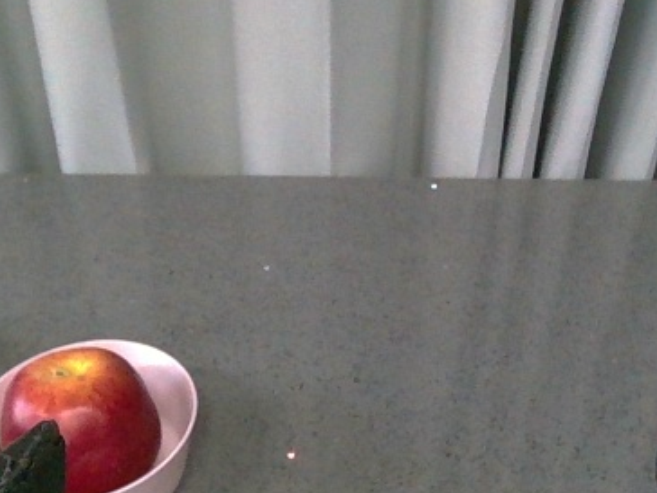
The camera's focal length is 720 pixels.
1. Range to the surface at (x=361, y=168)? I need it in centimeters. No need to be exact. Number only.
73
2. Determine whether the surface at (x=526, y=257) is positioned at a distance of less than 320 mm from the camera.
Nope
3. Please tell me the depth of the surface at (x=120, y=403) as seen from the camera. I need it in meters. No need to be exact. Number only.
0.35
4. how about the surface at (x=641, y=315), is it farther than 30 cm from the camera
Yep
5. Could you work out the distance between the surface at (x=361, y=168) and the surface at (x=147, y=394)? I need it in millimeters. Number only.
413
